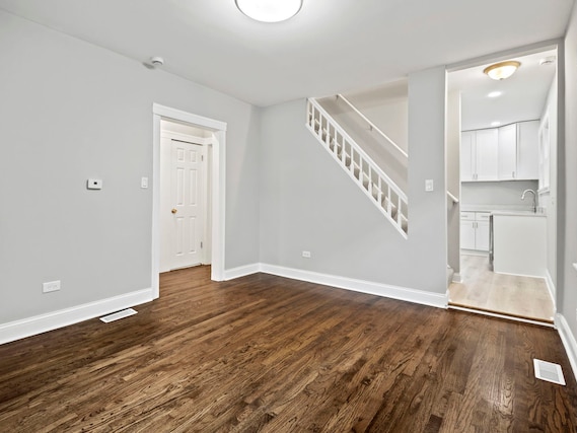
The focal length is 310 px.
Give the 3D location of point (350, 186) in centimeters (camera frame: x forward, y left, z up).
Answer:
(413, -83, 41)

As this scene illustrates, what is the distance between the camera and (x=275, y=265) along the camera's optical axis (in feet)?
16.0

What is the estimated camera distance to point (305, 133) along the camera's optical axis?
4528 millimetres

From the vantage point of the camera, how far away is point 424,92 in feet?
11.5

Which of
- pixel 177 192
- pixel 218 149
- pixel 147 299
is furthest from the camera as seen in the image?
pixel 177 192

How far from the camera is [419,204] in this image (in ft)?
11.7

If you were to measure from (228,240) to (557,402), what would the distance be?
3.72 m

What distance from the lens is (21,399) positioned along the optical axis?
1752 mm

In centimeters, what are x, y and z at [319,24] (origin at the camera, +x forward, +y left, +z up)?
(261, -26, 163)

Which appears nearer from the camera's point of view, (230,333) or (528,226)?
(230,333)

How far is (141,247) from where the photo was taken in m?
3.41

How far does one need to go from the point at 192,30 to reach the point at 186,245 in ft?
11.6

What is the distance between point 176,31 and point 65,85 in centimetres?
114

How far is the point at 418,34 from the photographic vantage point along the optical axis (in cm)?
278

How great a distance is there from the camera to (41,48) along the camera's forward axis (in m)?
2.62

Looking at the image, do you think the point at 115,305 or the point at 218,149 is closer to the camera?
the point at 115,305

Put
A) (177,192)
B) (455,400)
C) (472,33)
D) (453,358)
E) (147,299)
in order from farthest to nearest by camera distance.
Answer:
1. (177,192)
2. (147,299)
3. (472,33)
4. (453,358)
5. (455,400)

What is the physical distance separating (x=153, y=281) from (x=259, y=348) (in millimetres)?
1767

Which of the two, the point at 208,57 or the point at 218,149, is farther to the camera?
the point at 218,149

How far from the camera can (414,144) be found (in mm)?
3592

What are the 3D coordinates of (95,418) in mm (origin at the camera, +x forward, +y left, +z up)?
(1589, 1011, -1057)

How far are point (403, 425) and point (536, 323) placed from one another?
2.19 m

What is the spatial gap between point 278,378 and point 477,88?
4477 mm
